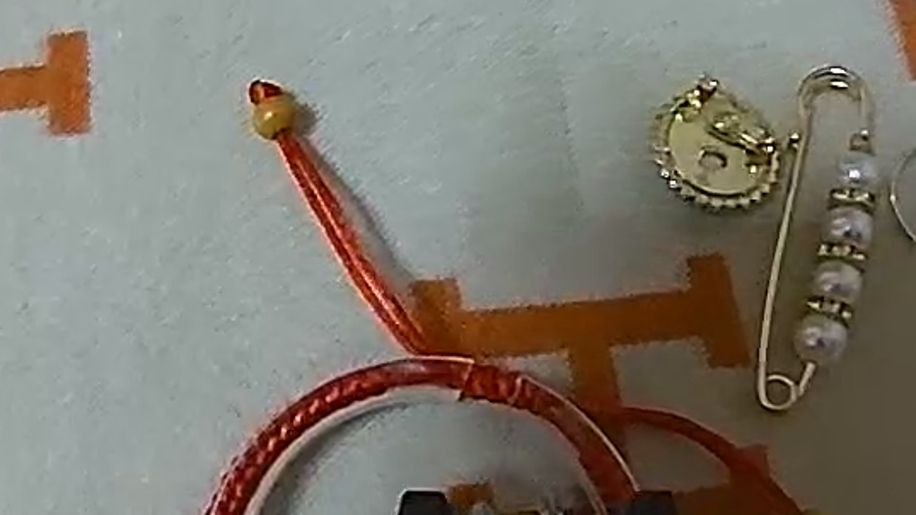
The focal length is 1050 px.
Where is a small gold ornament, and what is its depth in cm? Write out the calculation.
Position in the image: (717, 157)
Endpoints: (668, 104), (763, 200)
Apparent size = √((763 - 668)² + (200 - 104)²) = 135 px
True size ≈ 2.0 cm
Depth = focal length · true size / apparent size = 1050 · 2.0 / 135 = 15.6 cm
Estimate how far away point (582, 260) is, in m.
0.147
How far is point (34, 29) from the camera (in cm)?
14.2
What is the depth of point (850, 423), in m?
0.147
